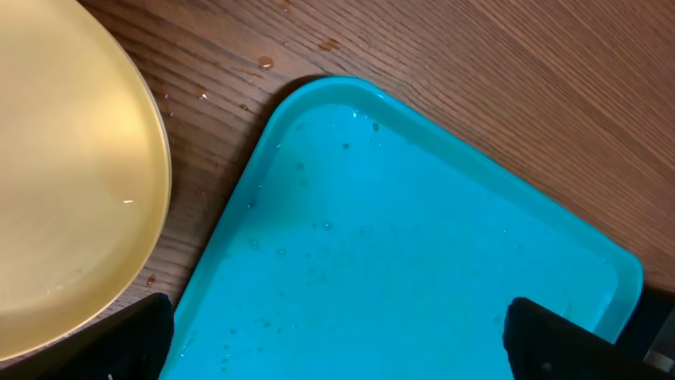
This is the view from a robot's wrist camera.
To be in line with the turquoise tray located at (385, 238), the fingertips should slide 33 mm to the right.
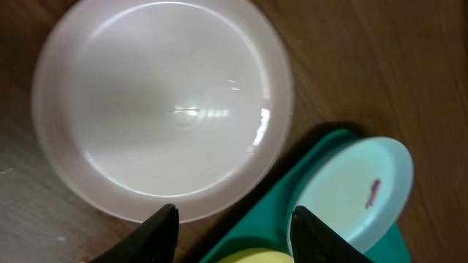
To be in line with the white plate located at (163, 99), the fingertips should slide 54 mm to the left.
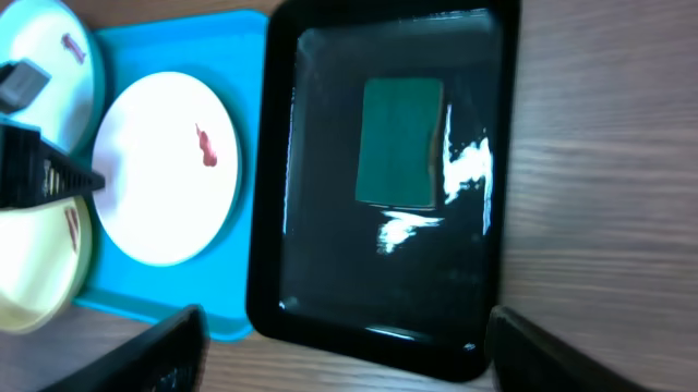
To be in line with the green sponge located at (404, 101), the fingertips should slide 41 mm to the right.
